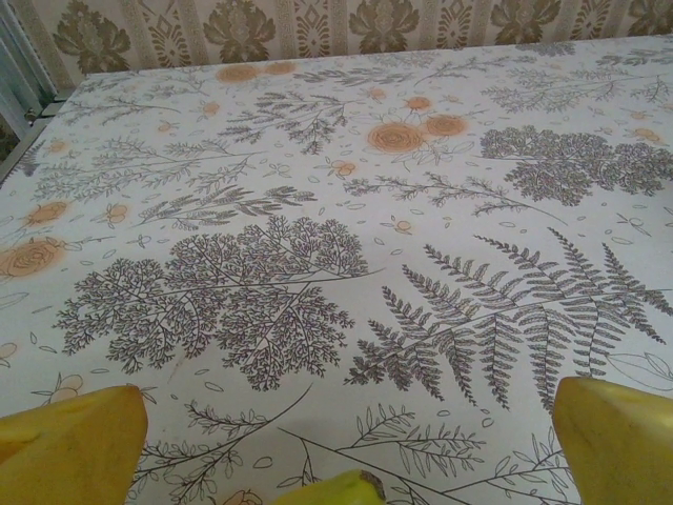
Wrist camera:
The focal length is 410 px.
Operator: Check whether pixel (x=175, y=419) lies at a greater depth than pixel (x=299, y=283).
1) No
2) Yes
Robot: 1
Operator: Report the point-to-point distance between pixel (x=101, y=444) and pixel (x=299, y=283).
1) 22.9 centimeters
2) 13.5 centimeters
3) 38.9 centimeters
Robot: 2
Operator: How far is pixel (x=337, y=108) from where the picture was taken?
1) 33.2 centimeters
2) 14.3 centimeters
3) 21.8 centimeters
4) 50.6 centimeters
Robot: 1
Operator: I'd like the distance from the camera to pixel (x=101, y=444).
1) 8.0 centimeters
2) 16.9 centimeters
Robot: 1
